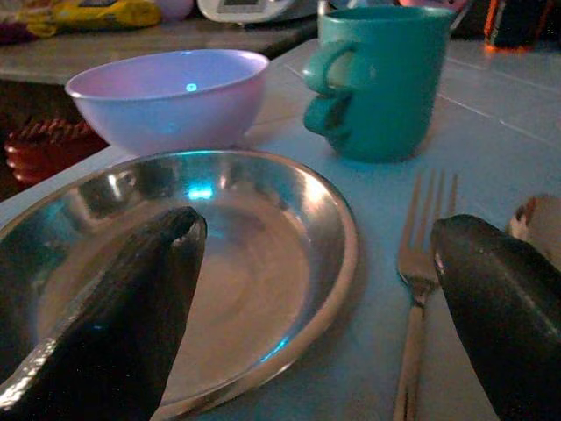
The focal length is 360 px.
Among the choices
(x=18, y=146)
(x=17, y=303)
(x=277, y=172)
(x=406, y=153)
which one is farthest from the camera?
(x=18, y=146)

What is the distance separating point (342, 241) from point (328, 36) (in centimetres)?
13.5

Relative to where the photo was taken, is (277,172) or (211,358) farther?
(277,172)

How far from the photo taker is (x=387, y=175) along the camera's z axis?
8.89 inches

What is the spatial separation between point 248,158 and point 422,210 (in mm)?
99

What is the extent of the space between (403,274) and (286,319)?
0.182 ft

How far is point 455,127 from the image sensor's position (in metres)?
0.281

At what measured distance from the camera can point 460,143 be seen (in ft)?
0.846

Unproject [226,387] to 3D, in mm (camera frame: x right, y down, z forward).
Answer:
(-15, 49, 97)

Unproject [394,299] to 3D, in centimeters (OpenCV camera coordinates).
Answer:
(4.6, 3.8, 14.4)

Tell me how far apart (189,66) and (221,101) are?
0.113 m

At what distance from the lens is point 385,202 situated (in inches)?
7.92

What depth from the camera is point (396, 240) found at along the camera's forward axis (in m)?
0.173

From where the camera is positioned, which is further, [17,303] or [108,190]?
[108,190]

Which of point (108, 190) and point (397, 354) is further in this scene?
point (108, 190)

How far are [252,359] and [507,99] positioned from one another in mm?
335

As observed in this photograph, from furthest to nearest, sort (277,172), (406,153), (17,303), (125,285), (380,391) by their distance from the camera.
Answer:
(406,153), (277,172), (17,303), (380,391), (125,285)

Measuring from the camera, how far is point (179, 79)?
29.8 centimetres

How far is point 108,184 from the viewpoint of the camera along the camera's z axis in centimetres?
18.9

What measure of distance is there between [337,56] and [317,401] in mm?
176

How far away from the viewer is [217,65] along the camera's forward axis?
0.297 meters

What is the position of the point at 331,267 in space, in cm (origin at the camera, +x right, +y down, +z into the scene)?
(2.0, 2.4, 14.3)

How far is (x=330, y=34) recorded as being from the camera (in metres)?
0.210
